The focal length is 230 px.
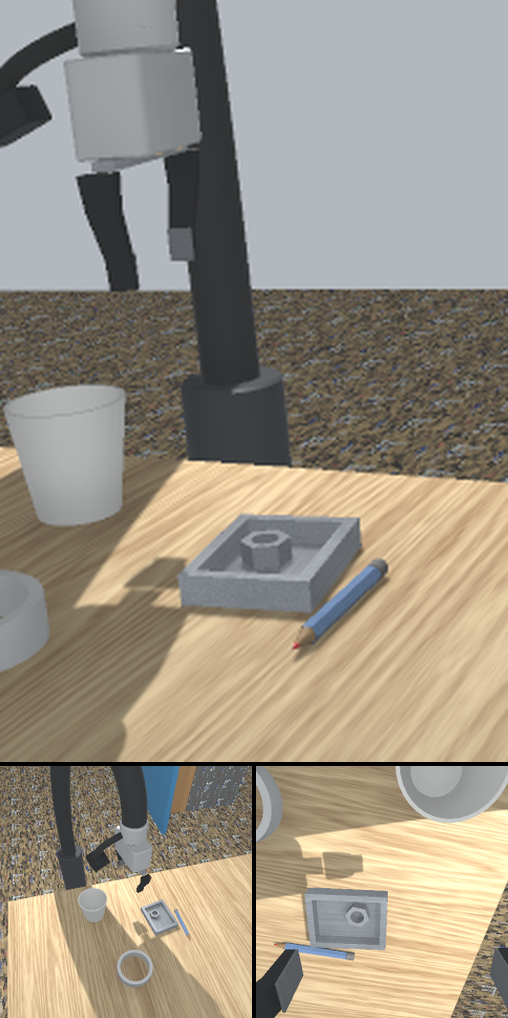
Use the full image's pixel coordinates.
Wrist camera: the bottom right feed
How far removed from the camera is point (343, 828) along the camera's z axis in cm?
25.0

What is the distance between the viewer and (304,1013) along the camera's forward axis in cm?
38.1

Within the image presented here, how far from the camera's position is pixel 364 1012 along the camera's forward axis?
374 millimetres

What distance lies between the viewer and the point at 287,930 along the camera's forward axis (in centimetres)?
31.3

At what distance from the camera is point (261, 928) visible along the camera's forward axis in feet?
1.029

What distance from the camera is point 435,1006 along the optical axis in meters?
0.361
